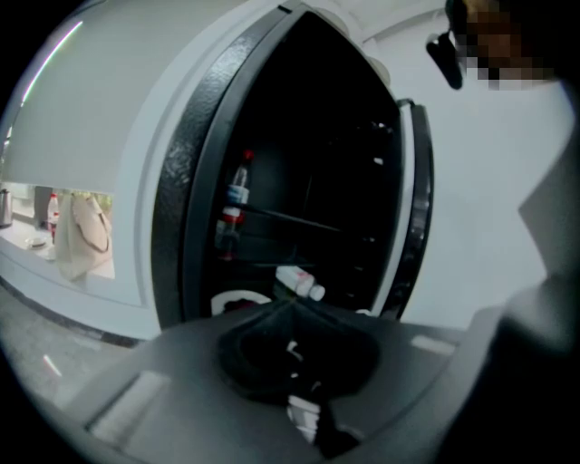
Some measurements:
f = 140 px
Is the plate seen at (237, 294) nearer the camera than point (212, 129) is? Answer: no
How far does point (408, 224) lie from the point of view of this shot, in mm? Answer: About 236 mm.
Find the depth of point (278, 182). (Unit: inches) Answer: 16.6 in from the camera.
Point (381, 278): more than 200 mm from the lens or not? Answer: yes
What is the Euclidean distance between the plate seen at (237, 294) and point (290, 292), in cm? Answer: Around 17.1 cm.
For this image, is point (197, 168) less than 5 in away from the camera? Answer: yes
